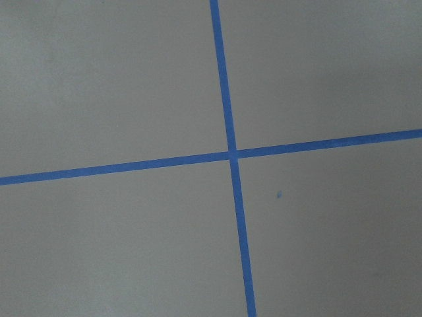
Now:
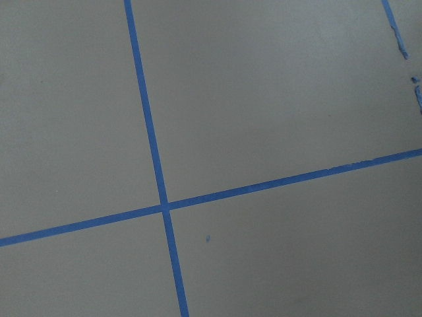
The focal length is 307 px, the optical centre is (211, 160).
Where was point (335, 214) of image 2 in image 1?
out of view
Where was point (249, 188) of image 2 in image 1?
[334, 142]
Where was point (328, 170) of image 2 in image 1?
out of view
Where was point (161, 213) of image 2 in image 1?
[228, 161]
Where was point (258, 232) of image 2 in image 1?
[338, 194]
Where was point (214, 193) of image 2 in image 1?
[292, 144]
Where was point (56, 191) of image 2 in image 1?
[116, 125]
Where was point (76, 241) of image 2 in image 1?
[136, 181]
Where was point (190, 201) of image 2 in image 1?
[262, 151]
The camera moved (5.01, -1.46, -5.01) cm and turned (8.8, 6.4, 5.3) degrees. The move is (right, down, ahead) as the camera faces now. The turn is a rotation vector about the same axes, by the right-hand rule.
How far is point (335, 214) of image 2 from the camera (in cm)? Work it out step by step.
Same point in image 1: out of view, so can't triangulate
Estimated depth ≈ 42.2 cm
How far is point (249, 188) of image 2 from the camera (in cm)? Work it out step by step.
Same point in image 1: (334, 142)
Lens distortion: small
Without the rotation = (334, 142) rotated by (-8.8, -6.4, -5.3) degrees = (296, 180)
Disparity in x = 296 - 249 = 47 px
Pixels from centre = 296 - 211 = 85 px
Depth = (focal length · move right - pixels from centre · move ahead) / disparity = (307 · 5.01 - 85 · (-5.01)) / 47 = (1538.07 - (-425.85)) / 47 = 1963.92 / 47 = 41.8 cm
